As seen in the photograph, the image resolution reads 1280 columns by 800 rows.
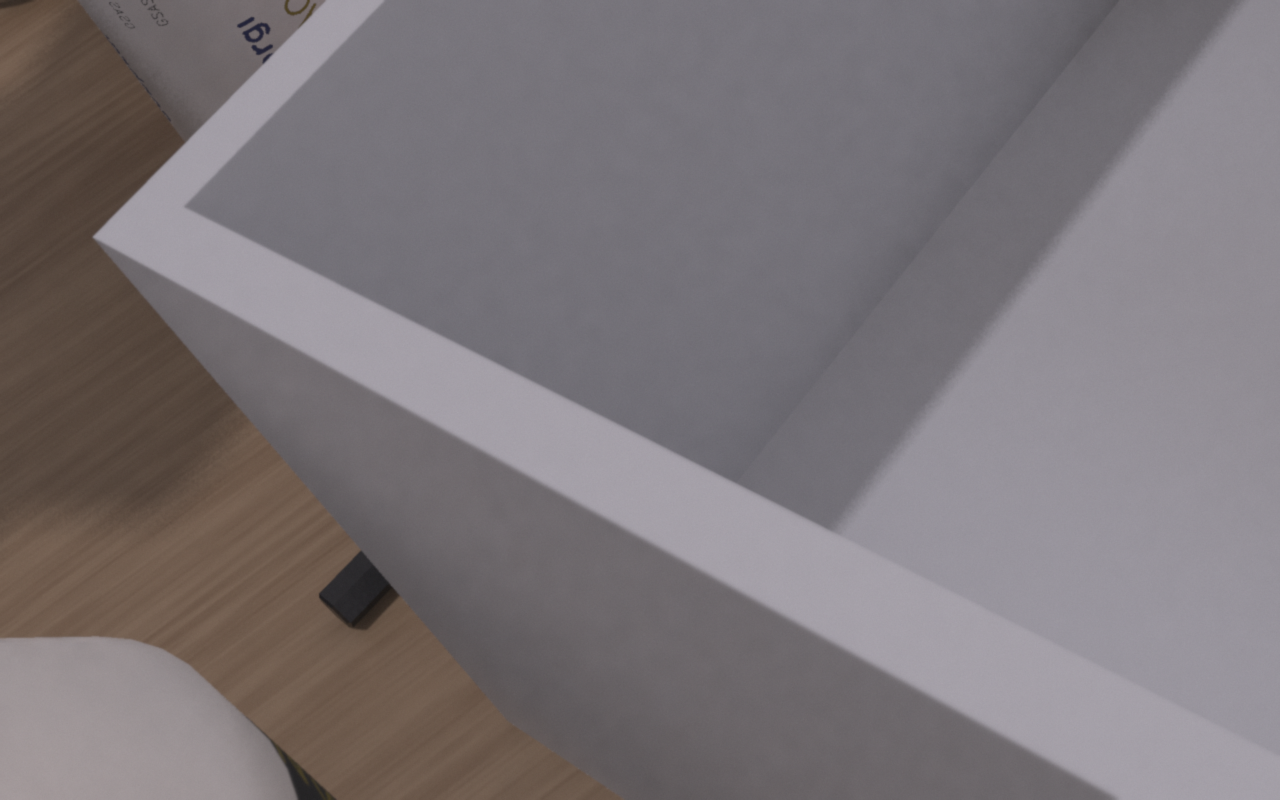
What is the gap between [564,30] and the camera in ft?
0.783

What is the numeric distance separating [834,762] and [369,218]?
0.092 meters

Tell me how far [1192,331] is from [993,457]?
3.8 centimetres

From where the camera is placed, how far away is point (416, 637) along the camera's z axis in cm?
31.3

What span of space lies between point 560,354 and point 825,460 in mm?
60

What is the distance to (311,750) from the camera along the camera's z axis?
306 millimetres

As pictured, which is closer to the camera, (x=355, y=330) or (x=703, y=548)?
(x=703, y=548)

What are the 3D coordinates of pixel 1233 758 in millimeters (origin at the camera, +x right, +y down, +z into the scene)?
(41, 25, 127)

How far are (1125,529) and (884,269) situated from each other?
0.065 metres

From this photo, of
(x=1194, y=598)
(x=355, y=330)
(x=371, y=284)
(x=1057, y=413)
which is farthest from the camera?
(x=1057, y=413)

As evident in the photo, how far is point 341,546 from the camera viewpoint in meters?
0.331

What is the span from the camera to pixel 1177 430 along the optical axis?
0.926 feet

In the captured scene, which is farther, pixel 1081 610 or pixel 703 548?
pixel 1081 610

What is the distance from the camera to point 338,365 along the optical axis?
181 mm

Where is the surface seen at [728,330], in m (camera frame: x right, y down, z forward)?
(0.014, -0.011, 0.288)

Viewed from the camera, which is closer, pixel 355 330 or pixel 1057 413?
pixel 355 330

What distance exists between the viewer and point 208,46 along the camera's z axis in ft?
1.094

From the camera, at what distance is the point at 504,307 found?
0.249 metres

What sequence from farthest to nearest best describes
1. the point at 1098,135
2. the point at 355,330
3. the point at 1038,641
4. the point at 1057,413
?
the point at 1098,135, the point at 1057,413, the point at 355,330, the point at 1038,641

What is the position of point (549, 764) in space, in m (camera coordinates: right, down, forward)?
(-0.014, 0.057, 0.289)

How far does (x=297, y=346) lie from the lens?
7.28 inches

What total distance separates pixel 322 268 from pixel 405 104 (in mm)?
22
